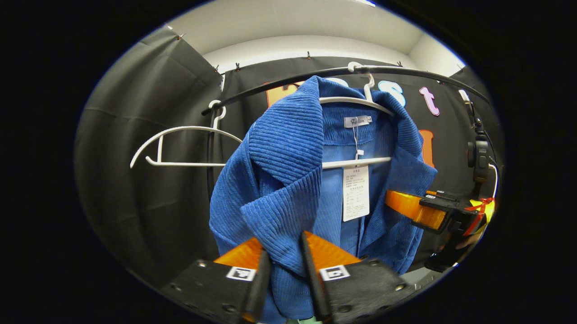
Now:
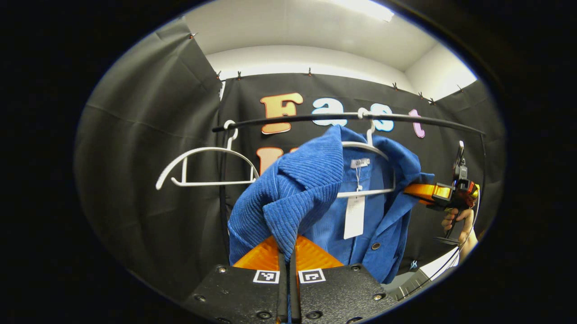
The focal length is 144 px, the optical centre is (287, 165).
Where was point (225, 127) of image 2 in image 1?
[210, 106]
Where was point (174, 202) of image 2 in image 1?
[175, 195]
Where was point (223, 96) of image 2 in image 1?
[224, 87]
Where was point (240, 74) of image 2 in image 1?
[238, 65]
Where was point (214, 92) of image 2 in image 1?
[214, 85]
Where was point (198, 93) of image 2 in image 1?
[196, 87]
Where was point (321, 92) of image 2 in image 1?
hidden
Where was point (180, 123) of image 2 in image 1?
[178, 117]
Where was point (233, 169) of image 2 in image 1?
hidden
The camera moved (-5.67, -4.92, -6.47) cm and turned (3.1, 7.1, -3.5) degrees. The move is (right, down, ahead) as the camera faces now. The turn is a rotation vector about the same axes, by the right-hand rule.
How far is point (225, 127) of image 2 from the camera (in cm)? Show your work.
In image 1: (210, 106)
Lens distortion: too large to triangulate
Depth ≈ 35.9 cm
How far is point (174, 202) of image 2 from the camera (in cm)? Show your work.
In image 1: (175, 195)
Lens distortion: too large to triangulate
Depth ≈ 48.2 cm
